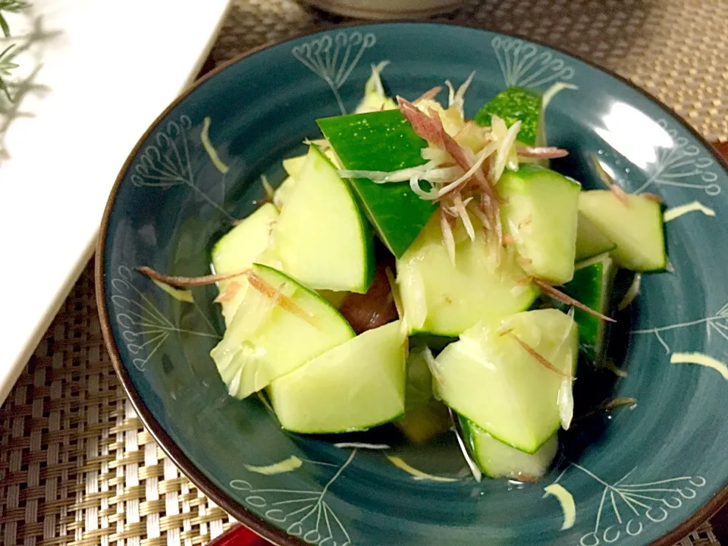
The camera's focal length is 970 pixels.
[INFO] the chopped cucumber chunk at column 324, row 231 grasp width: 2.1 centimeters
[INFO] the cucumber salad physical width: 11.5 centimeters
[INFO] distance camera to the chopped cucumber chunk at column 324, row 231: 21.6 centimeters
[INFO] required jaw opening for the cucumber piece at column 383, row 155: 1.9 centimeters
